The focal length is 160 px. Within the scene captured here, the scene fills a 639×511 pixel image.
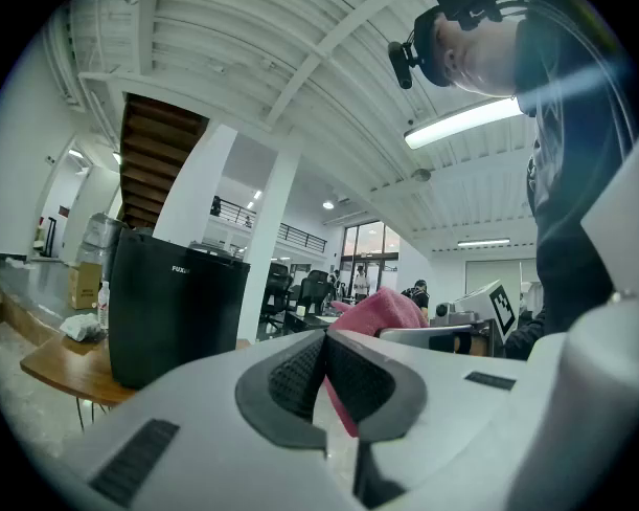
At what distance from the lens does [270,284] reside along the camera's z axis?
2.50 meters

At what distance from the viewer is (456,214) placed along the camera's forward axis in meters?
2.48

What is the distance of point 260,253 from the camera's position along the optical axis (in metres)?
1.42

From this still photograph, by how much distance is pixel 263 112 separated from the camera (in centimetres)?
139.7

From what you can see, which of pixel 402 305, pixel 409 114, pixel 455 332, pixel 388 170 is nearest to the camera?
pixel 455 332

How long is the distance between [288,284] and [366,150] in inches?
92.45

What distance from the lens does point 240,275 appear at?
20.24 inches

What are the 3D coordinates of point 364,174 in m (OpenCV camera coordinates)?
(0.705, -1.278, 2.264)

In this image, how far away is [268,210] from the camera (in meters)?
1.47

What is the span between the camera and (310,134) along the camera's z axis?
5.664 ft

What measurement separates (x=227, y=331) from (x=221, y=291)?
148 millimetres

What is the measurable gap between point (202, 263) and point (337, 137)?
2066 mm

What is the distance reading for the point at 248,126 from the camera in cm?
139.8

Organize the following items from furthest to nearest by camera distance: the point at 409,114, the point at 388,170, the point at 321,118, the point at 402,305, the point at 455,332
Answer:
the point at 388,170 > the point at 321,118 > the point at 409,114 > the point at 402,305 > the point at 455,332

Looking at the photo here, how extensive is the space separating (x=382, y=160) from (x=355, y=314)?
237.2 centimetres

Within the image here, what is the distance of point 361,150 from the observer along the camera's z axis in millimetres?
1820

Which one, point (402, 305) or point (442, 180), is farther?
point (442, 180)

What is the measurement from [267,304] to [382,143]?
2.91 metres

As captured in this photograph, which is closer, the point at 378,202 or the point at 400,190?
the point at 400,190

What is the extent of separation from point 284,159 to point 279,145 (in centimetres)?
29.1

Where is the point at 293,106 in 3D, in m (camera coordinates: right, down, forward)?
(-0.299, -1.653, 1.342)

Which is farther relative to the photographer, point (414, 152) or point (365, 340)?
point (414, 152)

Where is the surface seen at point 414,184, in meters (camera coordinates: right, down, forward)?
(1.385, -1.029, 1.972)
